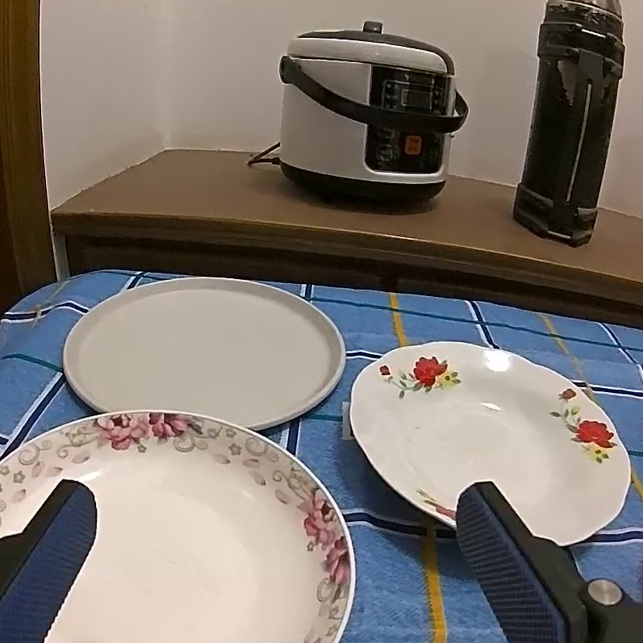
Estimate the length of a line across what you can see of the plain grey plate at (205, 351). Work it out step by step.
True span ~ 20.4 cm
Edge pixels: (68, 334), (344, 366)
Span in the image = sqrt((344 - 68)**2 + (366 - 334)**2) = 278 px
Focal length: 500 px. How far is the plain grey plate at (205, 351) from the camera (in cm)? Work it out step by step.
Depth = focal length * true span / span in the image = 500 * 20.4 / 278 = 36.7 cm
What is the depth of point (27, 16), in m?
0.35
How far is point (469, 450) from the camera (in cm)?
28.3
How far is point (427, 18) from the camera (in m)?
0.66
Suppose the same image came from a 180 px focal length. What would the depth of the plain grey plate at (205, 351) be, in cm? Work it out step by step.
Depth = focal length * true span / span in the image = 180 * 20.4 / 278 = 13.2 cm
